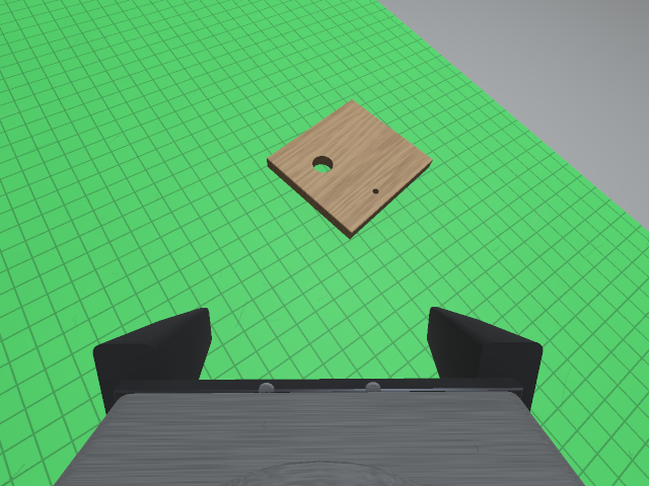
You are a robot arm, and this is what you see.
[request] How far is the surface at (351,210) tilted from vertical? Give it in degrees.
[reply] 90
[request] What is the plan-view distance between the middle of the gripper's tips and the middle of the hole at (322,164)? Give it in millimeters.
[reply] 148
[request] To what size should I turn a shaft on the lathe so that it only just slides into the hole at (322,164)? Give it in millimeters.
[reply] 17
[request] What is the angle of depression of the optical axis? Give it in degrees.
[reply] 63
